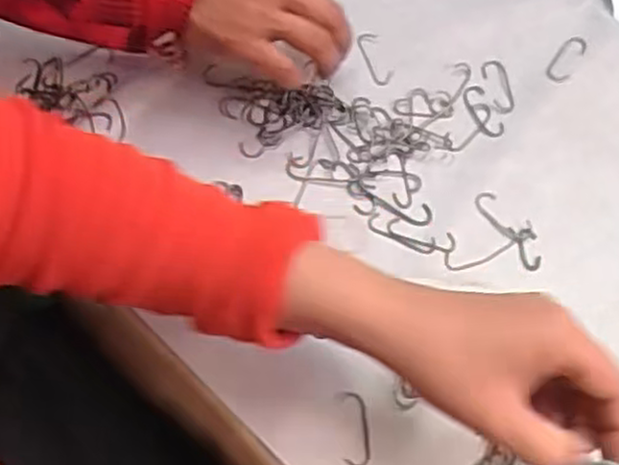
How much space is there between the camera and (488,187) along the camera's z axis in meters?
0.48

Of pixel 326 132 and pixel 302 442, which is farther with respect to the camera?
pixel 326 132

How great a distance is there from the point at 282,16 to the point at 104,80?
5.69 inches

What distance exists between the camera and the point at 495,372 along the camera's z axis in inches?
12.72

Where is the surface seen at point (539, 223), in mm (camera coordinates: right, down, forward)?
(147, -6, 467)

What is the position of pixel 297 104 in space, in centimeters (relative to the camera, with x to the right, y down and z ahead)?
(-0.8, -8.6, 50.0)

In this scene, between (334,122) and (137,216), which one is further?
(334,122)

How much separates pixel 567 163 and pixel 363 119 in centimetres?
13.8

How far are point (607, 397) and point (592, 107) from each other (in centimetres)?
24.5

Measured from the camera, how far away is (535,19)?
0.53 meters

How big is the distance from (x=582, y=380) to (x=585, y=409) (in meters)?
0.02

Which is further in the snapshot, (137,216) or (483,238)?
(483,238)

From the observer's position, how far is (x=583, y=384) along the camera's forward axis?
0.32 metres

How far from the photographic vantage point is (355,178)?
482 millimetres

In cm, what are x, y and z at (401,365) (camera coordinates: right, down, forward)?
(4.2, 6.0, 33.4)

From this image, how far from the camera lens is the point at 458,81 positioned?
51.0 cm

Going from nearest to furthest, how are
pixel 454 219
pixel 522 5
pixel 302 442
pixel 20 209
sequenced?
pixel 20 209 < pixel 302 442 < pixel 454 219 < pixel 522 5

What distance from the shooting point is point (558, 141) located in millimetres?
489

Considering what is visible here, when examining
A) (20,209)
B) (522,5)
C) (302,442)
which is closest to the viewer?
(20,209)

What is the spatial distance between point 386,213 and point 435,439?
0.467 feet

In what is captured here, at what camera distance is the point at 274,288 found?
1.106ft

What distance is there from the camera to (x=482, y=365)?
1.062 feet

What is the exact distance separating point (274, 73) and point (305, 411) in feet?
0.67
